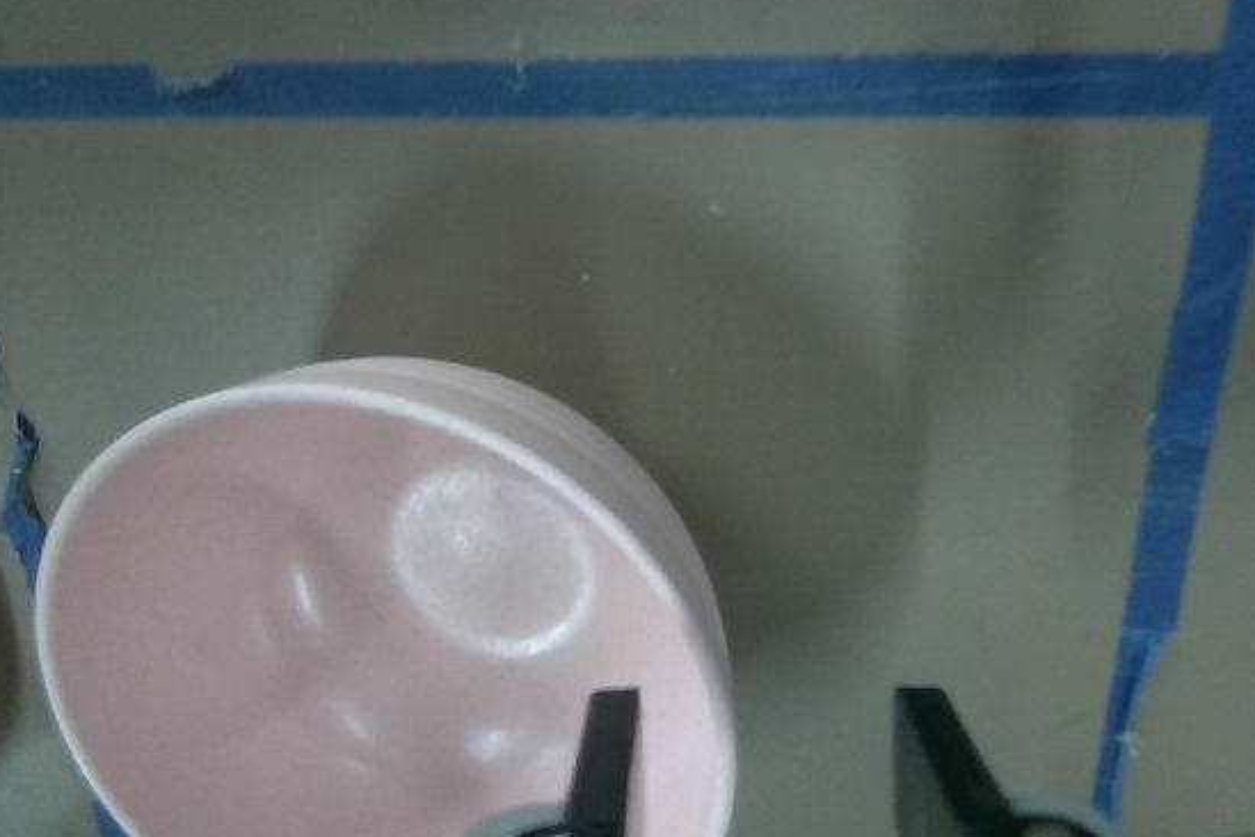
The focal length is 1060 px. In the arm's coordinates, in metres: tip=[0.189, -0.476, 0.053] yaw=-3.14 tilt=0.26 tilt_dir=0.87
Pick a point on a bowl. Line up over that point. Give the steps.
Bowl: at (346, 586)
Where the gripper would land: (795, 580)
Error right in the picture ≈ -0.098 m
Error up in the picture ≈ -0.009 m
Picture right, in the arm's axes = (cos(yaw), sin(yaw)) = (cos(-3.14), sin(-3.14)) = (-1.000, -0.002)
Picture up, in the arm's axes = (-sin(yaw), cos(yaw)) = (0.002, -1.000)
Move = error right · picture right + error up · picture up = -0.098 · (-1.000, -0.002) + (-0.009) · (0.002, -1.000) = (0.098, 0.009) m
New position = tip + move = (0.189, -0.476) + (0.098, 0.009) = (0.287, -0.467) m
Distance to move = √(0.098² + 0.009²) = 0.098 m
Lined up to begin with (within 0.02 m)? 0.098 ≥ 0.02, so no
